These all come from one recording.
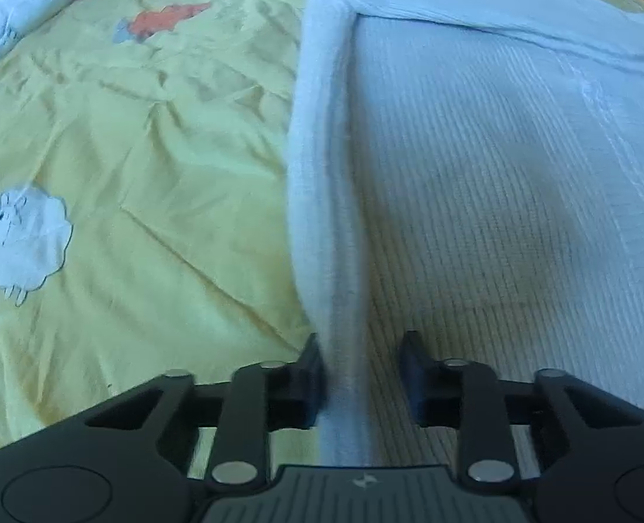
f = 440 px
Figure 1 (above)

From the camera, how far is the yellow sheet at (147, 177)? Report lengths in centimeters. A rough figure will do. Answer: 21 cm
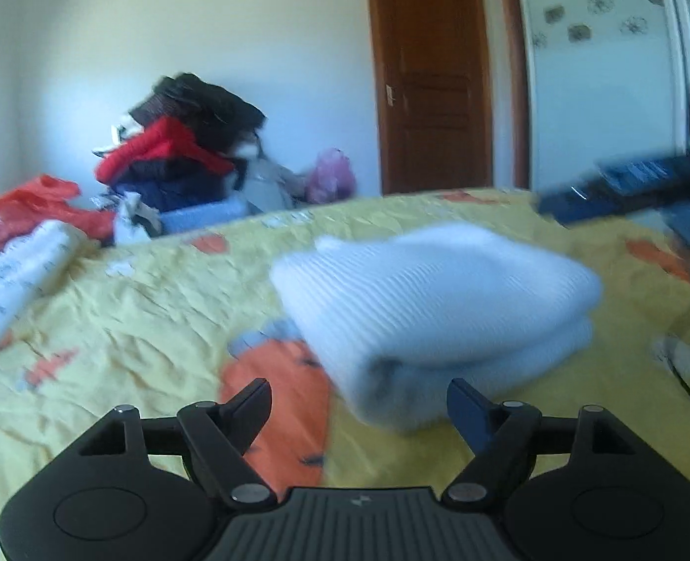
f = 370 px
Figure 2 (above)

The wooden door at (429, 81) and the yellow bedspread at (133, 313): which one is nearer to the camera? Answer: The yellow bedspread
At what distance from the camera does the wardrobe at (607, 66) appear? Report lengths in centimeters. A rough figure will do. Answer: 84 cm
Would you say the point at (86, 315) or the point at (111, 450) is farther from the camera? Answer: The point at (86, 315)
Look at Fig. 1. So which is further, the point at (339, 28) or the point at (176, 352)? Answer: The point at (339, 28)
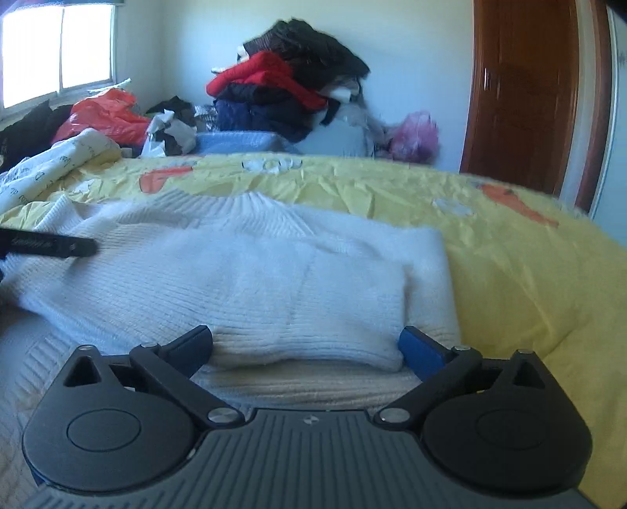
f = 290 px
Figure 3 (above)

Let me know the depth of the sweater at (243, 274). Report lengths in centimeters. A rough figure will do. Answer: 19 cm
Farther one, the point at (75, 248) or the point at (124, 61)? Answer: The point at (124, 61)
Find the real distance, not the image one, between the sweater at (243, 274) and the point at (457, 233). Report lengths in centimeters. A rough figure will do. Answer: 22 cm
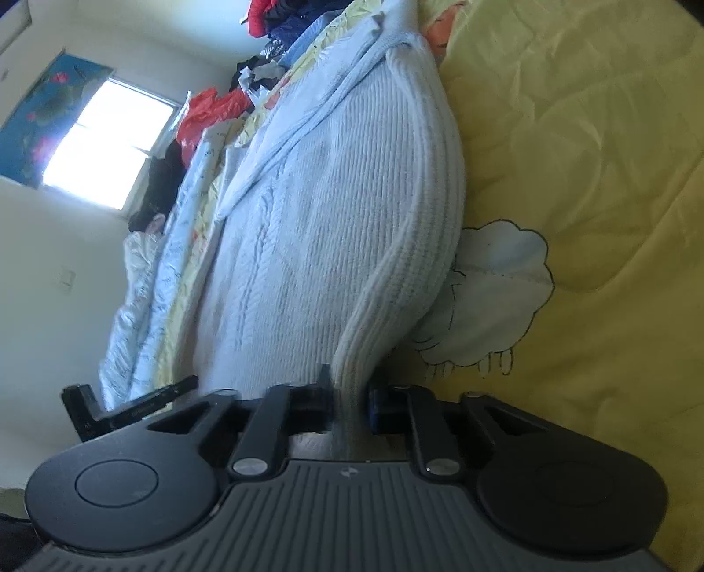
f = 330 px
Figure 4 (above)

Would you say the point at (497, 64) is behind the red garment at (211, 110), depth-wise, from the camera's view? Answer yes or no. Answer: No
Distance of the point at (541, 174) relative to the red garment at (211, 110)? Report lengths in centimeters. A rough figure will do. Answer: 122 cm
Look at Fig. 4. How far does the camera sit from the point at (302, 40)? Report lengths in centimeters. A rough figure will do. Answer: 74 cm
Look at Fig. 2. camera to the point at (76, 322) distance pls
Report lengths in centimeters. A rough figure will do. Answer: 37 cm
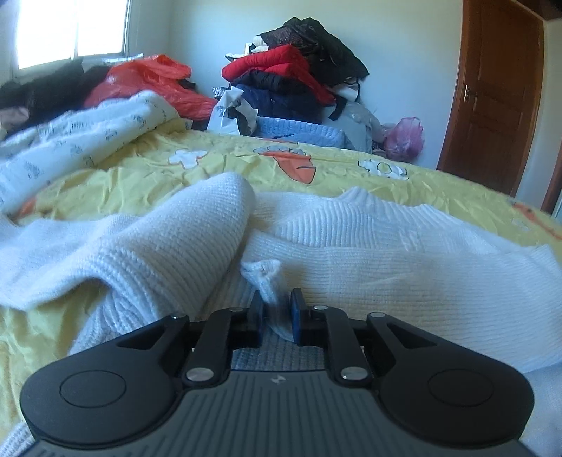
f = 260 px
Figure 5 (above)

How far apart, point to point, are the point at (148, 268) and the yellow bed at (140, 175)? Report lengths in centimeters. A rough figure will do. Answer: 21 cm
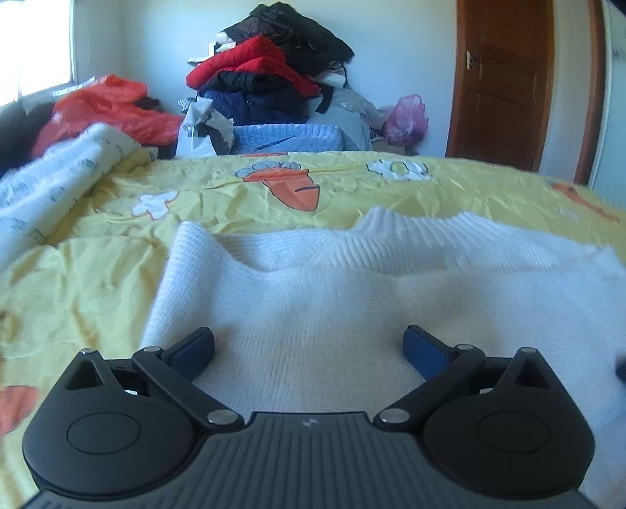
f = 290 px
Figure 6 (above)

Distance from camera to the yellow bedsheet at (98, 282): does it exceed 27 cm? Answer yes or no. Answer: No
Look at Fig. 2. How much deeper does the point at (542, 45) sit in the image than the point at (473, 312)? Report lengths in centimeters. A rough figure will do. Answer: 90 cm
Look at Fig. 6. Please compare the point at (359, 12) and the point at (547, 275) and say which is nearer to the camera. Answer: The point at (547, 275)
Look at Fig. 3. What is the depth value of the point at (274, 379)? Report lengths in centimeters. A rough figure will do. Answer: 13 cm
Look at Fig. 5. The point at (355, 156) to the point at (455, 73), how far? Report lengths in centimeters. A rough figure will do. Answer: 195 cm
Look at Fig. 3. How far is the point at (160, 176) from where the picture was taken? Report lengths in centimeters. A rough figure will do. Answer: 40 cm
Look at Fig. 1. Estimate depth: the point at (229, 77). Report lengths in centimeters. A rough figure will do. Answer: 25 cm
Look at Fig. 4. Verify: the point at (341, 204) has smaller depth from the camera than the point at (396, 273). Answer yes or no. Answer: No
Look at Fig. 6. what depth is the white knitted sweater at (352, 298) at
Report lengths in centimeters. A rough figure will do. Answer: 17 cm
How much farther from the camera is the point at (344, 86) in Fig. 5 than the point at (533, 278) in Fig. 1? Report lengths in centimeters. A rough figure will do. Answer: 131 cm
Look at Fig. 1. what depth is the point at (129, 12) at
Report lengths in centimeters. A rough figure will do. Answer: 31 cm
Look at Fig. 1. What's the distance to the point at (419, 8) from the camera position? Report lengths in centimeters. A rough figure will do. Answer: 29 cm
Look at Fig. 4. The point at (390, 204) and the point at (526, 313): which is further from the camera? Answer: The point at (390, 204)
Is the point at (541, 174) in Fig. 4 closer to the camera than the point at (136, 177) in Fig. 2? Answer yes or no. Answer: Yes
